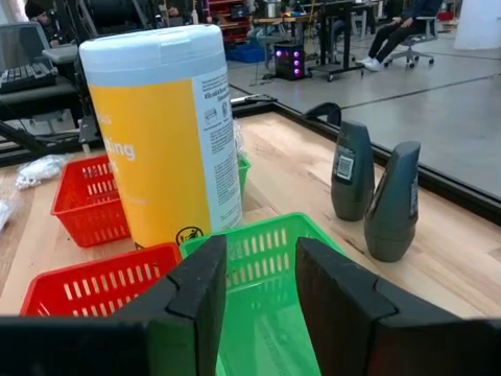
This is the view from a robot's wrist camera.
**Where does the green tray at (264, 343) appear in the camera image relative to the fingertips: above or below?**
below

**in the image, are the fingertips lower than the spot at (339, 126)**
yes

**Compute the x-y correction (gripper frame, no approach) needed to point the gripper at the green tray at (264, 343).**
right by 1.5 cm, down by 14.0 cm

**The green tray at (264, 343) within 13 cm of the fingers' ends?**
no

